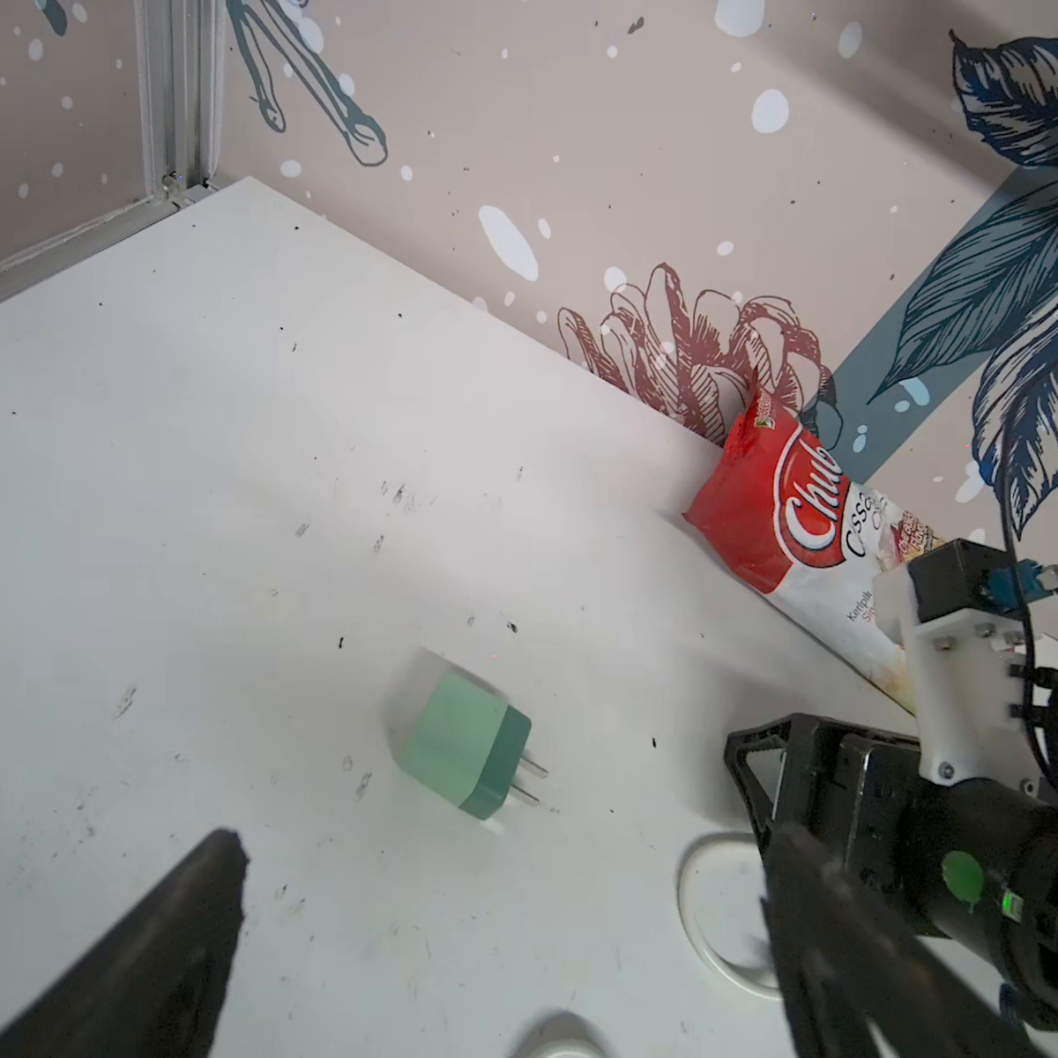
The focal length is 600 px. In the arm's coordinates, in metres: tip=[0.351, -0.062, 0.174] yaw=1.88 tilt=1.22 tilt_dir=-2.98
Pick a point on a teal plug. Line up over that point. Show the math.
Teal plug: pixel (465, 743)
Where the gripper would land: (316, 982)
Offset right in the picture ≈ 0.043 m
Offset up in the picture ≈ 0.075 m
Picture right, in the arm's axes = (cos(yaw), sin(yaw)) = (cos(1.88), sin(1.88)) = (-0.304, 0.953)
Picture up, in the arm's axes = (-sin(yaw), cos(yaw)) = (-0.953, -0.304)
Move = offset right × picture right + offset up × picture up = 0.043 × (-0.304, 0.953) + 0.075 × (-0.953, -0.304) = (-0.085, 0.018) m
Goal = tip + move = (0.351, -0.062) + (-0.085, 0.018) = (0.266, -0.044) m
Distance to move = √((-0.085)² + 0.018²) = 0.087 m
Lined up already (within 0.02 m)? 0.087 ≥ 0.02, so no
